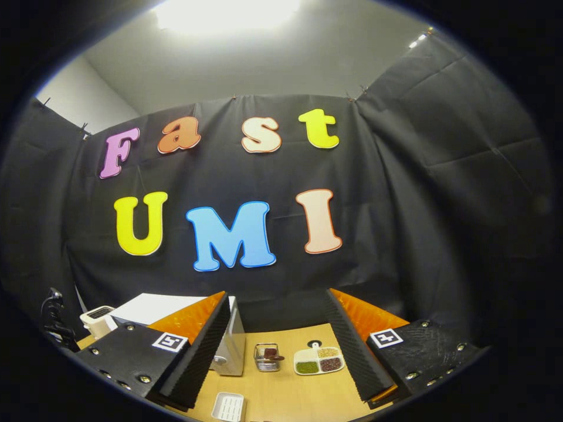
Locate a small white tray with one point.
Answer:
[228,406]

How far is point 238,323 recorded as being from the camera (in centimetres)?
53.7

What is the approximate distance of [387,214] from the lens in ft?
2.609

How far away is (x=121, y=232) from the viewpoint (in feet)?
2.095

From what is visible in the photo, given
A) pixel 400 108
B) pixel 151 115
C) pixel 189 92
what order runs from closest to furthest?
pixel 400 108 → pixel 151 115 → pixel 189 92

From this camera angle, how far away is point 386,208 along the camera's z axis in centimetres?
80.3

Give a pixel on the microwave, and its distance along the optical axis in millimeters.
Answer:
[233,345], 403 millimeters

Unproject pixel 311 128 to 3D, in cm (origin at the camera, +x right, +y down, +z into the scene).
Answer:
(15.7, -48.5, 88.2)

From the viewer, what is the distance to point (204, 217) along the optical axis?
0.743 meters

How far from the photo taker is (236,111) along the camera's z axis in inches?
33.06

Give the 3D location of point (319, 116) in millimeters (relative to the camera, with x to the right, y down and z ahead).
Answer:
(215, -588, 900)

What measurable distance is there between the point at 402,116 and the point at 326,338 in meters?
1.125

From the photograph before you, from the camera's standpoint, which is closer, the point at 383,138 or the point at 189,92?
the point at 383,138

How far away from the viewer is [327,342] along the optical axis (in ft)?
1.722

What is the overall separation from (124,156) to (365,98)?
1.388 metres

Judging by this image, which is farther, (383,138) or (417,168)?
(383,138)

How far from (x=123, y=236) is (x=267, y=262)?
0.702m

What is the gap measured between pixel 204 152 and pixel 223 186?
0.210 metres

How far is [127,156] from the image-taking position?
27.26 inches
